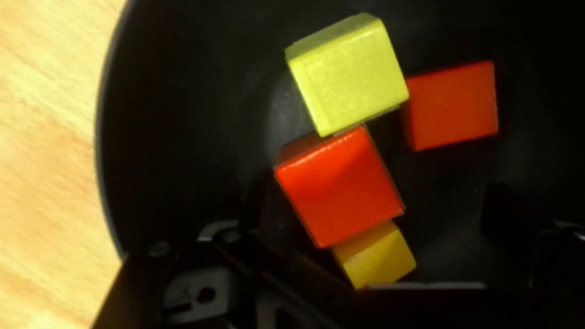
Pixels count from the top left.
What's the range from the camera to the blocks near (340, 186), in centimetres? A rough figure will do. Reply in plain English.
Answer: Along the camera's viewing axis, the blocks near (340, 186) is 14 cm out.
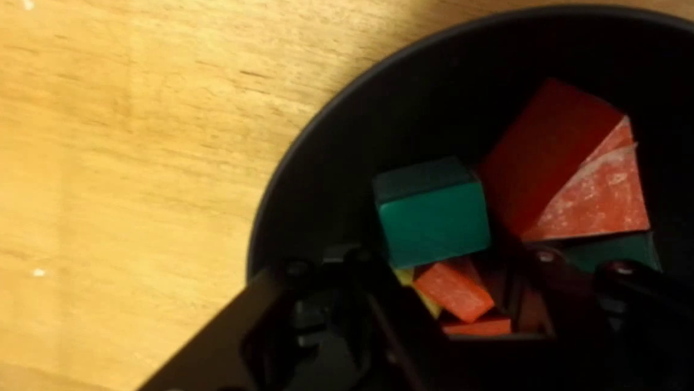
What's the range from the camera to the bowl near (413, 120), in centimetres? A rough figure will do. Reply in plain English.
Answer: Along the camera's viewing axis, the bowl near (413, 120) is 17 cm out.
